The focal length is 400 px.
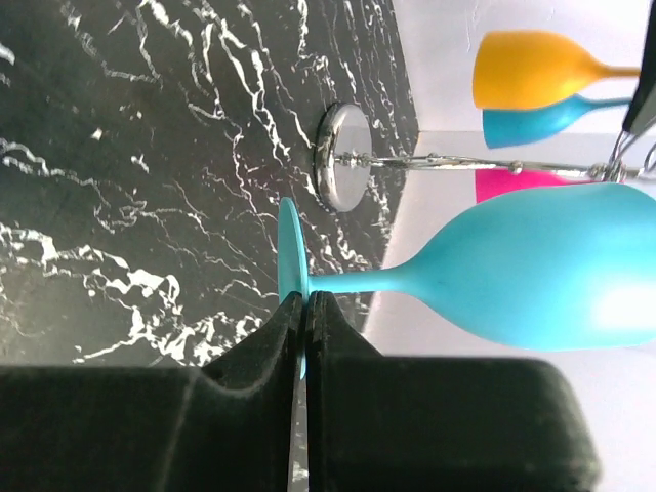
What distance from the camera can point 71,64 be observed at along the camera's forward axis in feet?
0.732

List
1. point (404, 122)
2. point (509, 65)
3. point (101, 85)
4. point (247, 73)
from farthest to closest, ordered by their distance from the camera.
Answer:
point (404, 122)
point (509, 65)
point (247, 73)
point (101, 85)

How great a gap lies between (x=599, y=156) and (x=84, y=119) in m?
0.884

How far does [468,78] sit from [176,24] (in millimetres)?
653

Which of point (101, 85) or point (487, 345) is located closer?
point (101, 85)

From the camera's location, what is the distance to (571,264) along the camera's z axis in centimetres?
15.5

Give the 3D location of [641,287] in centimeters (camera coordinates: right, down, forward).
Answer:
(12.2, 1.5, 15.5)

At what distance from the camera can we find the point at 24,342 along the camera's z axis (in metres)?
0.222

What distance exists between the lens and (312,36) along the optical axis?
446 millimetres

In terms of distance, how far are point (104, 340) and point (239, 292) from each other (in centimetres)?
14.3

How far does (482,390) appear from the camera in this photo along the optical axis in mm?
33

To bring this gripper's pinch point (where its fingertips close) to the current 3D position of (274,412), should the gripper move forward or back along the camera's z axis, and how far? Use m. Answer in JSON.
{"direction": "back", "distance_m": 0.101}

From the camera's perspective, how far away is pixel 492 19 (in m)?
0.661

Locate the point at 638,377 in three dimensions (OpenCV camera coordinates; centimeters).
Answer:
(49.1, 20.3, 63.2)

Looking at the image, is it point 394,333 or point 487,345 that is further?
point 394,333

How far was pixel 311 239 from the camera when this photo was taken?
516 mm

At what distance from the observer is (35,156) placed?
0.213 metres

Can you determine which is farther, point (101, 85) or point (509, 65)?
point (509, 65)

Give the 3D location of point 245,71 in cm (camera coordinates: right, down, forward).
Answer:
(-7.4, -15.8, 35.5)

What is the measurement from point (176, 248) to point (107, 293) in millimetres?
64

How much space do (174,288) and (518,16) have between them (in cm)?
67.4

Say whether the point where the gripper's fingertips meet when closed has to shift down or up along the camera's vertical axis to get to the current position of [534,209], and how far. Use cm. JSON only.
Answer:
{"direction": "up", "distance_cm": 3.4}

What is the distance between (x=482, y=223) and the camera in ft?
0.560

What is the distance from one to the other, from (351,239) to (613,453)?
0.511m

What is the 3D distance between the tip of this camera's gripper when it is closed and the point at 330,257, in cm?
42.8

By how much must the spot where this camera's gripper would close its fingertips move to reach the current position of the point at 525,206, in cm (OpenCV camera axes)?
(9.1, -3.5, 2.0)

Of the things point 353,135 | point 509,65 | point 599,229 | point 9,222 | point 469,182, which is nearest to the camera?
point 599,229
